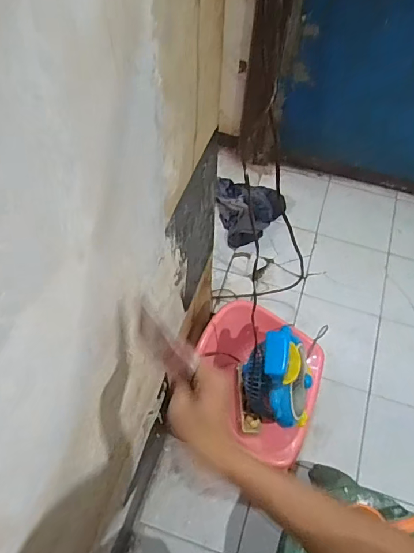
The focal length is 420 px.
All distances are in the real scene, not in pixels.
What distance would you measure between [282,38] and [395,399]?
1236 millimetres

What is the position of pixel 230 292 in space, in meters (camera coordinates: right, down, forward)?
(0.087, 0.058, 1.541)

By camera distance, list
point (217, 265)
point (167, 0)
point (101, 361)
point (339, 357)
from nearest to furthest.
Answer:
point (167, 0), point (101, 361), point (339, 357), point (217, 265)

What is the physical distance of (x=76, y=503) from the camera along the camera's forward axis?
1.968ft

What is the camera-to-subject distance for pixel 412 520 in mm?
990

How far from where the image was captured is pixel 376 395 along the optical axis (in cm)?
138.7

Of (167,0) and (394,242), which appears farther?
(394,242)

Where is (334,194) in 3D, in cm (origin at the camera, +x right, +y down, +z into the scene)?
(51.3, -33.0, 171.1)

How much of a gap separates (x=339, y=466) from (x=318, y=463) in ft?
0.204

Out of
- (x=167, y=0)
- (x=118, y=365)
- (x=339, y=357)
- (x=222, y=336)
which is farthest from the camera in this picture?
(x=339, y=357)

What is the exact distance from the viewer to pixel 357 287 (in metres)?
1.576

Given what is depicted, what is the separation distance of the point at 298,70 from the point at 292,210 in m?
0.518

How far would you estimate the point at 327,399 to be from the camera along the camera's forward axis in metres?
1.388

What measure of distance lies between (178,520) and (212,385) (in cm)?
47.0

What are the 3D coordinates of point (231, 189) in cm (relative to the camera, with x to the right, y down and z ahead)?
(10.1, -35.9, 175.1)

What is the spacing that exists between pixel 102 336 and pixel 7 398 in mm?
174

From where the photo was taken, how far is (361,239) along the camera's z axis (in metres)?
1.669

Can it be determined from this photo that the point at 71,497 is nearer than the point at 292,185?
Yes

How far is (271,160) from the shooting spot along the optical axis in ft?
5.886

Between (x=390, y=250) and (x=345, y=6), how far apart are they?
0.856 metres

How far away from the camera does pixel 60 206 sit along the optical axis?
33.1 centimetres

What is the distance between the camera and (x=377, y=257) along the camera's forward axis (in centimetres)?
158.3
